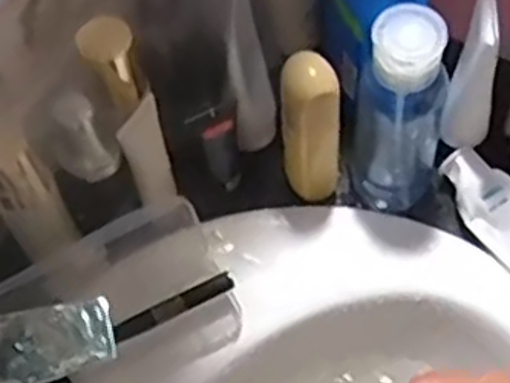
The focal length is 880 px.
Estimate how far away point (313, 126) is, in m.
0.587
